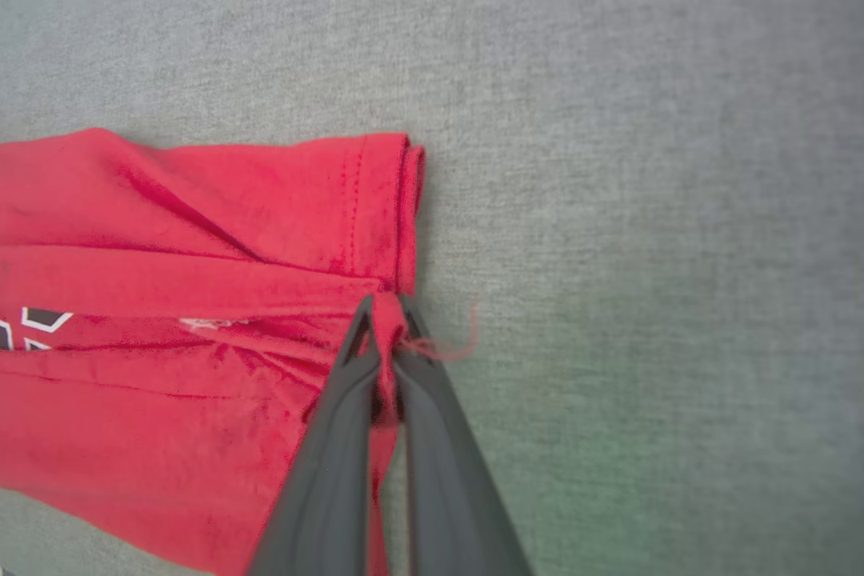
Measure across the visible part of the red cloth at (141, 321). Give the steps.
Actual size: about 15.4 cm
Endpoints: (134, 544), (147, 148)
Apparent size = sqrt((147 - 134)^2 + (544 - 148)^2) = 396 px
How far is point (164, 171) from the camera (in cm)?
14.0
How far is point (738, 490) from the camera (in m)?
0.089
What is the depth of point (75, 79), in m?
0.180
